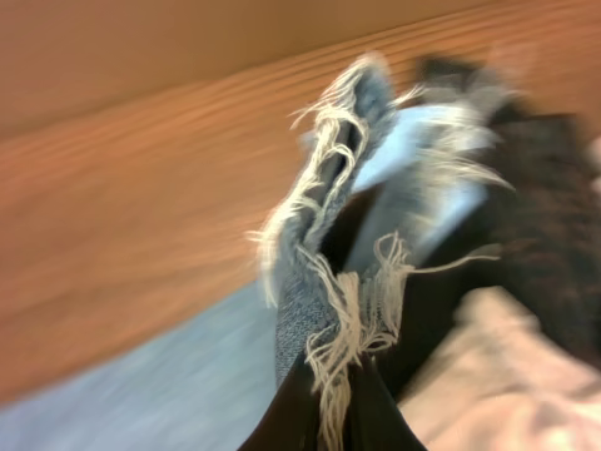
Between pixel x=521, y=239 and pixel x=446, y=85, the one that lies farther from the camera is pixel x=446, y=85.
The camera is separated from pixel x=89, y=302 by 0.332 m.
The depth of pixel x=188, y=381 is 0.308 m.
In the real scene, pixel x=167, y=411 and pixel x=521, y=239 are separated by 0.282 m, point to point.
Along the camera's viewing axis, pixel x=167, y=411 is 0.305 m out.
The camera sees pixel x=43, y=395 at a depth of 0.320 m.
In this image, the depth of pixel x=200, y=362 is roughly 0.310 m.
